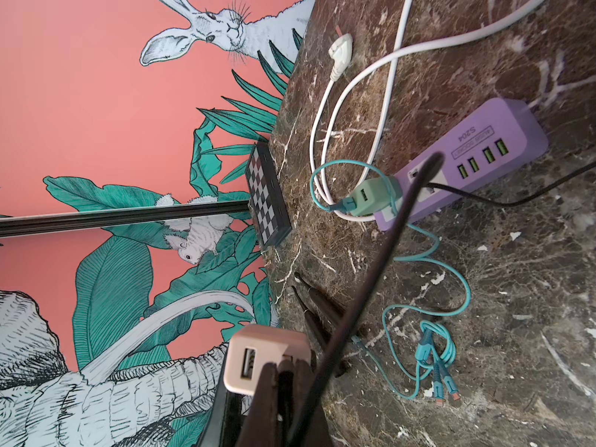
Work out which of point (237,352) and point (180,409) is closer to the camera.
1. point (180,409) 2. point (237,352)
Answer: 2. point (237,352)
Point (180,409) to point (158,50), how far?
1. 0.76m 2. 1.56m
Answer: 1. 0.76m
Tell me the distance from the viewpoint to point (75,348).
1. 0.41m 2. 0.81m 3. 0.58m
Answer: 3. 0.58m
